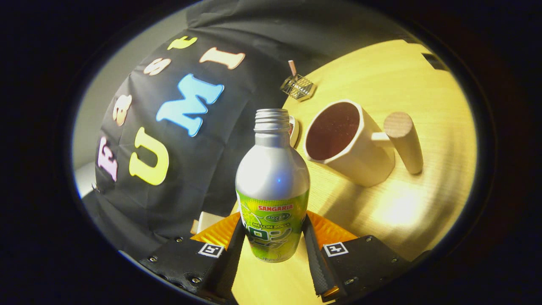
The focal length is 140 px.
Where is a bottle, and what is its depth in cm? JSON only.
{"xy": [272, 186], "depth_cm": 8.9}
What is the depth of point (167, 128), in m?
0.575
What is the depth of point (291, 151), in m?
0.102
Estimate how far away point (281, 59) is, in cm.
75.3
